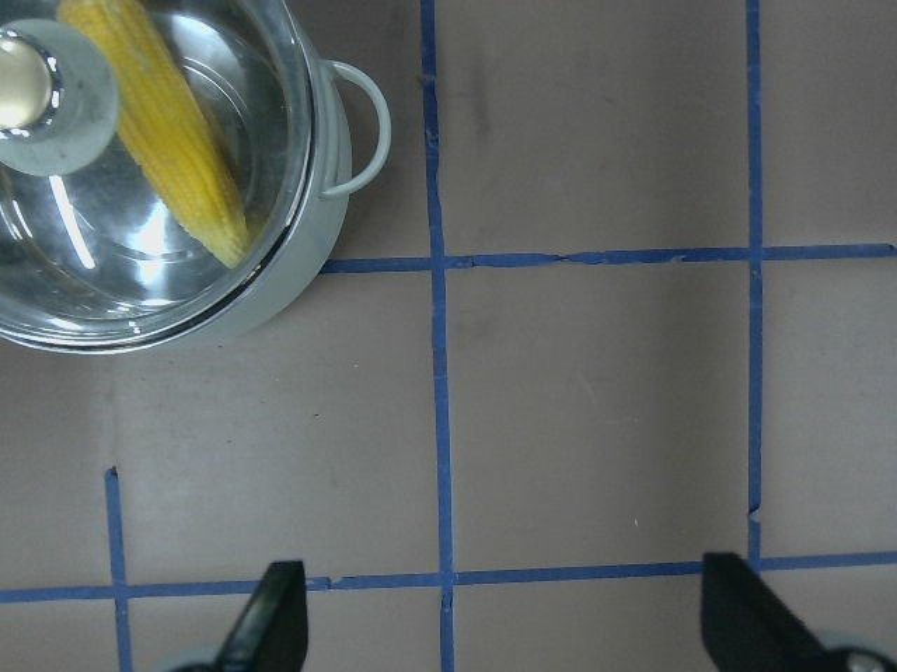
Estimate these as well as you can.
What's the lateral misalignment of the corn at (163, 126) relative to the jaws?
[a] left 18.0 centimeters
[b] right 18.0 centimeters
a
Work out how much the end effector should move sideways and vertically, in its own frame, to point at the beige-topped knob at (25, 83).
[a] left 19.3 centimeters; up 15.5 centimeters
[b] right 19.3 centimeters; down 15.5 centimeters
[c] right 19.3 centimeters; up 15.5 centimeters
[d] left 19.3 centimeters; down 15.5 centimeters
a
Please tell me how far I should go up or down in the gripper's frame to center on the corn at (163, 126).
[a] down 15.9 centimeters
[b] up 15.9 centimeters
b
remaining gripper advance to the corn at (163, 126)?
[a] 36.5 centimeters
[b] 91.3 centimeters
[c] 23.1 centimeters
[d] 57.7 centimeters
c
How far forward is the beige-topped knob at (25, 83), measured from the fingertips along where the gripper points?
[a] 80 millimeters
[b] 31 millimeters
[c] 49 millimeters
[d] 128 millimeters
d
